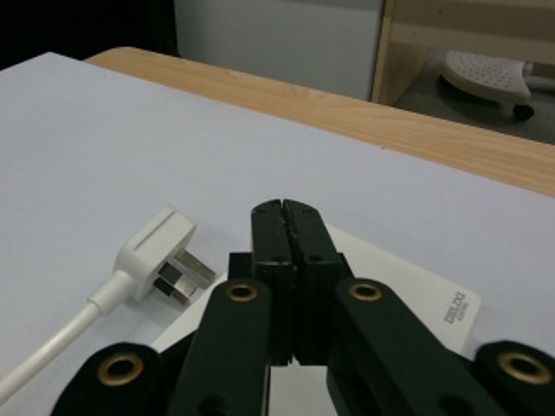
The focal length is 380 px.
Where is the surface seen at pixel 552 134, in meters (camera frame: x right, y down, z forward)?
(0.962, -0.259, 1.391)

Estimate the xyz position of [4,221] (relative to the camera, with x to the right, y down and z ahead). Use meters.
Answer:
(-0.161, 0.008, 0.210)

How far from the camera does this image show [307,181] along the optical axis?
233mm

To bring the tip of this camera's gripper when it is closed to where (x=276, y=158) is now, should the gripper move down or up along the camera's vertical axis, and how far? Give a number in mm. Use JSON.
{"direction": "up", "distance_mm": 39}

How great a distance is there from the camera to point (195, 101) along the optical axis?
0.316m

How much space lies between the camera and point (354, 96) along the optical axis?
138.7cm

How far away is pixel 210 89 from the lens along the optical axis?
37.8 centimetres

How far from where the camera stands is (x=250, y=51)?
4.743ft

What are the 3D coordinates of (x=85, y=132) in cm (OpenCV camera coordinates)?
(-15.0, -5.9, 28.4)

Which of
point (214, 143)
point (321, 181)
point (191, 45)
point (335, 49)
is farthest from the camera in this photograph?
point (191, 45)

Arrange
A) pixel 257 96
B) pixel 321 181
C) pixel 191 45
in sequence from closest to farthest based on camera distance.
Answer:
pixel 321 181
pixel 257 96
pixel 191 45

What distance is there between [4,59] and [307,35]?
3.047 ft

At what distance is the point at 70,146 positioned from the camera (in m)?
0.269

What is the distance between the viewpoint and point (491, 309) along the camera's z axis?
167mm

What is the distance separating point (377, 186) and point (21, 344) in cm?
19.8

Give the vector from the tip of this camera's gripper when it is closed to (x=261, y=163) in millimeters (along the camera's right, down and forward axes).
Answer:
(-11, -35, 135)

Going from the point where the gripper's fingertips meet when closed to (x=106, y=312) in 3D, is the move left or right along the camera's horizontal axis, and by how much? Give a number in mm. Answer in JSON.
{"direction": "left", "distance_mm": 66}

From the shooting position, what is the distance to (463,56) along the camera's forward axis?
165.9cm

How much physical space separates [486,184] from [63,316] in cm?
23.6

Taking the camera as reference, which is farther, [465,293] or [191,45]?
[191,45]

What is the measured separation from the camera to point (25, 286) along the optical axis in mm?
175

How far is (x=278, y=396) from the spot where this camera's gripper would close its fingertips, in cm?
5.1

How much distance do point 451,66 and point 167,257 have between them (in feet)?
5.693

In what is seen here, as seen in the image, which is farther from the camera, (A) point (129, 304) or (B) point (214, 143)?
(B) point (214, 143)

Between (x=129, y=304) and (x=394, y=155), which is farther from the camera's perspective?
(x=394, y=155)

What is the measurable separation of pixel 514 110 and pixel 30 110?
1654mm

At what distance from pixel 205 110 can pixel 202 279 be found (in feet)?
0.585
